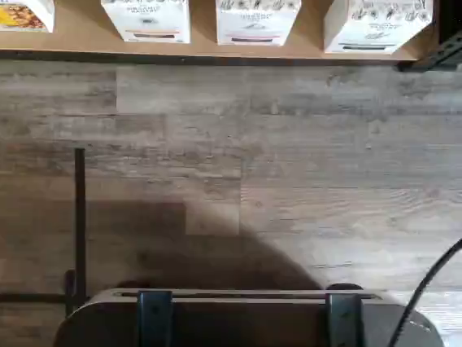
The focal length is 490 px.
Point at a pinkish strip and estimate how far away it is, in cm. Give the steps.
Location: (257, 15)
Opposite edges: (216, 16), (296, 16)
Size in pixels = 296 - 216 = 80 px
Real size ≈ 11.8 cm
Depth = focal length * real size / size in pixels = 490 * 11.8 / 80 = 72.3 cm
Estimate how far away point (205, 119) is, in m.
0.96
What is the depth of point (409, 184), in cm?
95.3
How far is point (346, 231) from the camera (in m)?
0.95
